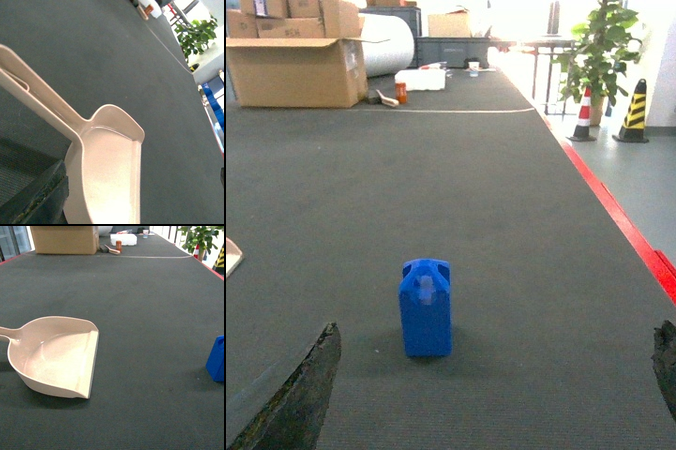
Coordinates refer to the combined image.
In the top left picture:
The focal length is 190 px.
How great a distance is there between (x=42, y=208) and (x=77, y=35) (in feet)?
1.643

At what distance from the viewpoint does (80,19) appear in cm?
58.1

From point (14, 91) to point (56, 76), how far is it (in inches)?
7.62

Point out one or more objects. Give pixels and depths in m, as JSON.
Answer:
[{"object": "tray", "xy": [109, 172], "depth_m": 0.316}]

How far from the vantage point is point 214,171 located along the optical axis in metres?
0.664

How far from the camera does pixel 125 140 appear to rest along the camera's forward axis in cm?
39.0

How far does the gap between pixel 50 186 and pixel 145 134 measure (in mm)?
406

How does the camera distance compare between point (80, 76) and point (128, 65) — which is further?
point (128, 65)

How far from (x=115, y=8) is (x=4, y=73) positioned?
91.3 centimetres

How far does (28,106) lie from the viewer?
18.9 cm

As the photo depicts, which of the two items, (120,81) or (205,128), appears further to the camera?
(205,128)

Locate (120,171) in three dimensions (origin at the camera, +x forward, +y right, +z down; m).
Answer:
(0.333, 0.015, 0.106)

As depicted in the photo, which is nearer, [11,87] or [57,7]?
[11,87]

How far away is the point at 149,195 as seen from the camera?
35.5cm

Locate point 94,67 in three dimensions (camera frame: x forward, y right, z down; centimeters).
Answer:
(48.0, -4.2, -11.1)

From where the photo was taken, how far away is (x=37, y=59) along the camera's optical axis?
1.159 feet

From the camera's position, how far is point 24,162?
0.784 ft

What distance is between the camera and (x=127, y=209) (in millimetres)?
297
